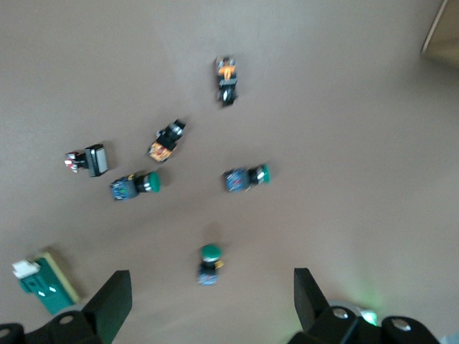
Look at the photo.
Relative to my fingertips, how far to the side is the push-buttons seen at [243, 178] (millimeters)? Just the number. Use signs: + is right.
36
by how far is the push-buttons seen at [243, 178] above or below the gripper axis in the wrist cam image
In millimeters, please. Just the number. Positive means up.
10
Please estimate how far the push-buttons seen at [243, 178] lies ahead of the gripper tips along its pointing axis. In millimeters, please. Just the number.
339
